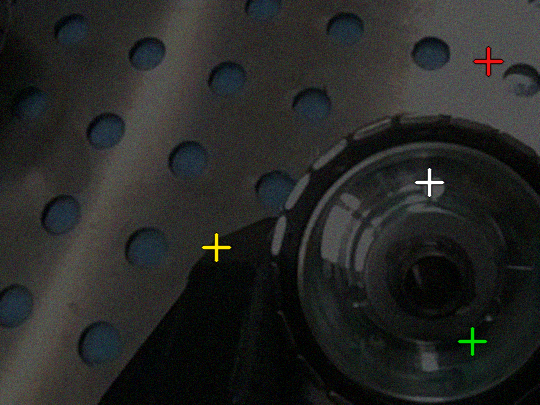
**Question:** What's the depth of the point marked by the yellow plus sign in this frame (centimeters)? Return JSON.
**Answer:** {"result_cm": 10.8}

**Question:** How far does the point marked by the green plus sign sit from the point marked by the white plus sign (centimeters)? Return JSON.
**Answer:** {"result_cm": 2.1}

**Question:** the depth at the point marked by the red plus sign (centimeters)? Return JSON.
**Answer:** {"result_cm": 11.6}

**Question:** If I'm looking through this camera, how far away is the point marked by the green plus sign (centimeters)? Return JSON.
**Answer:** {"result_cm": 9.4}

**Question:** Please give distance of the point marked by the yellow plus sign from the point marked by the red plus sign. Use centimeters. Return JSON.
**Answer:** {"result_cm": 5.0}

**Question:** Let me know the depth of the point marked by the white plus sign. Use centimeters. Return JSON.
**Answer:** {"result_cm": 9.9}

